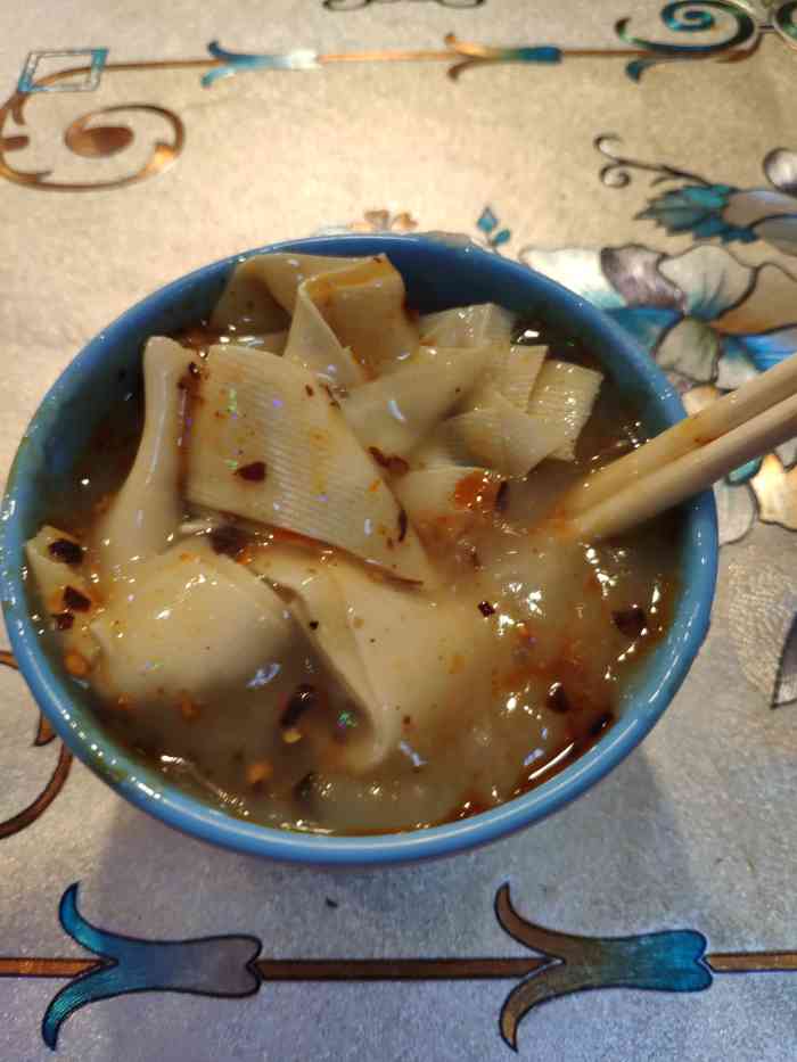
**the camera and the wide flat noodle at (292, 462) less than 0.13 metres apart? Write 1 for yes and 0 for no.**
0

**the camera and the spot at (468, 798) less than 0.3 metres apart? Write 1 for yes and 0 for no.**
1

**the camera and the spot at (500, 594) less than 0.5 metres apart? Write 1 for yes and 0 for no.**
1

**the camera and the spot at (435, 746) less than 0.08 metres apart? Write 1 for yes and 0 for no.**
0

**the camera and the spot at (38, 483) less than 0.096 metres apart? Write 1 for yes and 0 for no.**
0

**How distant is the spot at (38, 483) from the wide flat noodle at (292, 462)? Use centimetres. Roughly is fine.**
The real-world distance between the wide flat noodle at (292, 462) and the spot at (38, 483) is approximately 4 centimetres.

